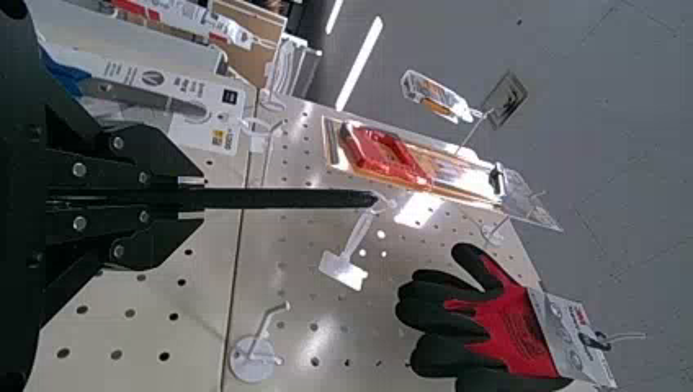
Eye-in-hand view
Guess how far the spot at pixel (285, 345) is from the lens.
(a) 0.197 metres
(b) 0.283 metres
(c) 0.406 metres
b
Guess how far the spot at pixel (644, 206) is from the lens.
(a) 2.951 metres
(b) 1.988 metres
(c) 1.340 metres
c
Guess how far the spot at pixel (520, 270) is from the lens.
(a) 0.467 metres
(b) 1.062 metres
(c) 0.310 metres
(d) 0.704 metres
a
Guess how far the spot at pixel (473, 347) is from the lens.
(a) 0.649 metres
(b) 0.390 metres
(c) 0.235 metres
c
